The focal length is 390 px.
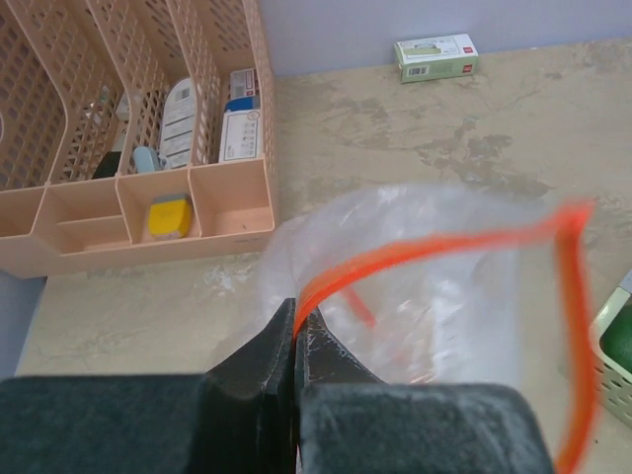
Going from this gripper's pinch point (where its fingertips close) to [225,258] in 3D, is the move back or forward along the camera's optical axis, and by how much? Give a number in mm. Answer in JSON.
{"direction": "forward", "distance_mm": 307}

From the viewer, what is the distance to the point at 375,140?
1.727ft

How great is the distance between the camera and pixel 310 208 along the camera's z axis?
1.570 ft

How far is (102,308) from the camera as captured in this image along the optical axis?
436 millimetres

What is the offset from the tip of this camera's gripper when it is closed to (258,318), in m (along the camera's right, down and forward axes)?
(-0.060, 0.059, 0.266)

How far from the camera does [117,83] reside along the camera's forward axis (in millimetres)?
586

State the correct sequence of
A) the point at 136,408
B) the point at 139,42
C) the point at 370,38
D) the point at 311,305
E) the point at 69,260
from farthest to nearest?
the point at 370,38 → the point at 139,42 → the point at 69,260 → the point at 311,305 → the point at 136,408

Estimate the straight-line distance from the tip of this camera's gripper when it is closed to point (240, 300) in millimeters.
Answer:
294

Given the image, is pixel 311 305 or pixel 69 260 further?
pixel 69 260

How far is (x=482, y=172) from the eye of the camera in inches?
19.12

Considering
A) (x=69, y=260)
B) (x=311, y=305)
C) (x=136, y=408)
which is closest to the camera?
(x=136, y=408)

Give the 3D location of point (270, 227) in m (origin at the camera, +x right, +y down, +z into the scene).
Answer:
(-0.062, -0.016, 0.466)

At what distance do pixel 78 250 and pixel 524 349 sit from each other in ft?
1.648

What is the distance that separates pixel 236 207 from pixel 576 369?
0.402 m

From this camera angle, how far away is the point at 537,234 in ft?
1.434

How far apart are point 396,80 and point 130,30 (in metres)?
0.374

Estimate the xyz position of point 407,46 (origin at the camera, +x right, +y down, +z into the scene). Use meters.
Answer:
(0.128, -0.287, 0.565)

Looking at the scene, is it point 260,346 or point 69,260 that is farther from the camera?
point 69,260

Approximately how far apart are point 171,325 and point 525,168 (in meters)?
0.466

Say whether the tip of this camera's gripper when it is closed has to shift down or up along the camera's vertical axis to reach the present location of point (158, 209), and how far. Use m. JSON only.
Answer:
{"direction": "up", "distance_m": 0.060}

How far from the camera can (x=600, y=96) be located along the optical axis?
0.533 meters

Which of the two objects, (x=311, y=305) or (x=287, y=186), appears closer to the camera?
(x=311, y=305)

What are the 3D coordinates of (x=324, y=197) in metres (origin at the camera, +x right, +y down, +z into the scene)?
(0.004, -0.053, 0.485)

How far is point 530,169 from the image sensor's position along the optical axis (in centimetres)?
48.1

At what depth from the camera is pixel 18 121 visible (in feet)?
1.606

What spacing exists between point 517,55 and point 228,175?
490 mm

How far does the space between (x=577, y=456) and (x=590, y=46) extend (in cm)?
58.2
